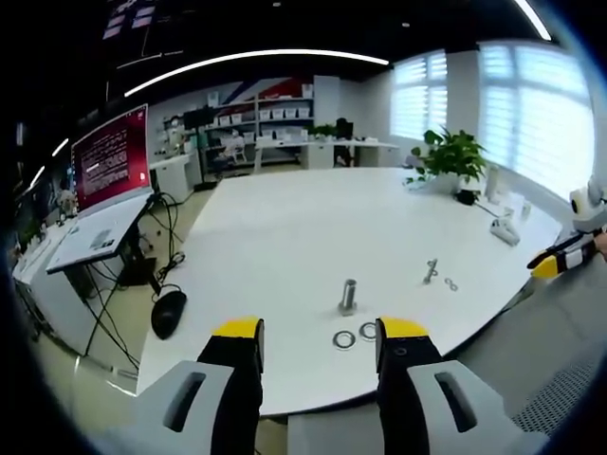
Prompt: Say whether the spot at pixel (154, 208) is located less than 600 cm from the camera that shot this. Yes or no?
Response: yes

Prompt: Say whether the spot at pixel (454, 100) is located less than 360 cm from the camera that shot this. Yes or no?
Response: yes

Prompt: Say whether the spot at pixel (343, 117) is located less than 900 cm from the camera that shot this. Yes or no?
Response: yes

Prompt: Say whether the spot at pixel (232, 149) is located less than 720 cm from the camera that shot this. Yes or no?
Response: yes

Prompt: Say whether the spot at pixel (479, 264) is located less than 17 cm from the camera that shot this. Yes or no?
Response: no

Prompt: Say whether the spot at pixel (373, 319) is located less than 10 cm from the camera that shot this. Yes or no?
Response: no

